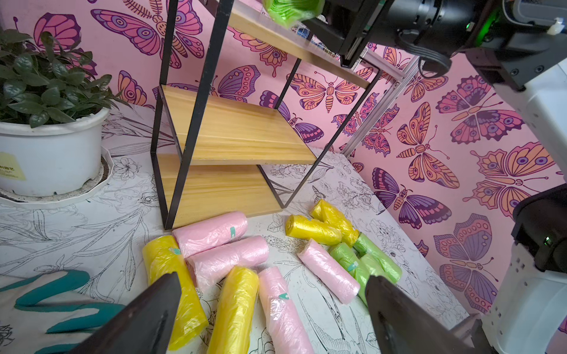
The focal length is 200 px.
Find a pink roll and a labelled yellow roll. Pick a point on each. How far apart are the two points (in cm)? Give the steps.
Pink roll: at (314, 256), depth ≈ 43.3 cm
Labelled yellow roll: at (306, 229), depth ≈ 48.0 cm
Gap across the image ≈ 4.4 cm
Depth gap = 48.0 - 43.3 = 4.7 cm
Distance = √(gap across the image² + depth gap²) = √(4.4² + 4.7²) = 6.4 cm
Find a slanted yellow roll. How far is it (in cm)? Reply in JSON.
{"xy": [325, 213], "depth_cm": 54.5}
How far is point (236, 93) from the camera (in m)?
0.692
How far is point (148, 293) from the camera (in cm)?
7.6
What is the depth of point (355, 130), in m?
1.028
